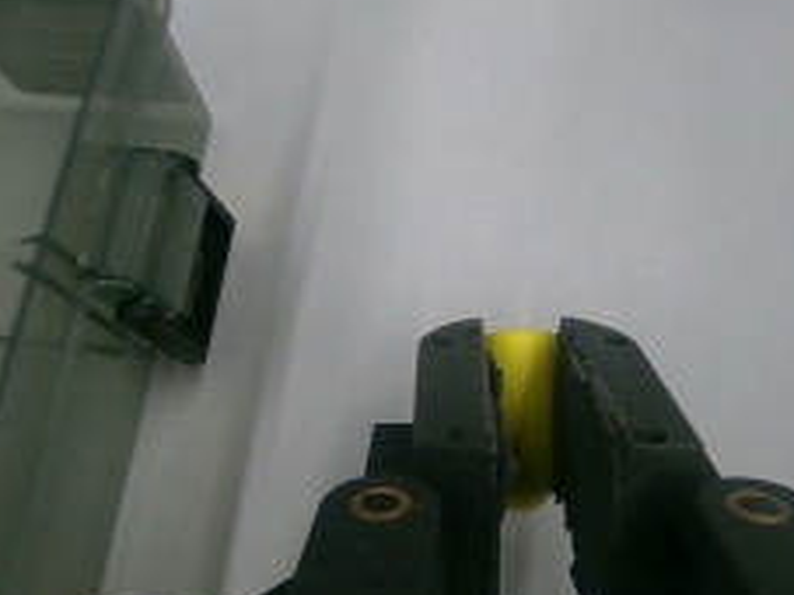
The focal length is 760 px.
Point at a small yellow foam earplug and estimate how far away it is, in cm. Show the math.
Position in the image: (522, 348)
Opposite edges: (521, 330), (521, 509)
Size in the image = 509 − 330 = 179 px
Physical size ≈ 2.2 cm
Distance from the camera = focal length × physical size ÷ size in the image = 760 × 2.2 ÷ 179 = 9.3 cm
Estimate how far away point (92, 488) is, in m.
0.111
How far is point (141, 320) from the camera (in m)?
0.105
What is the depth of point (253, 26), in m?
0.153
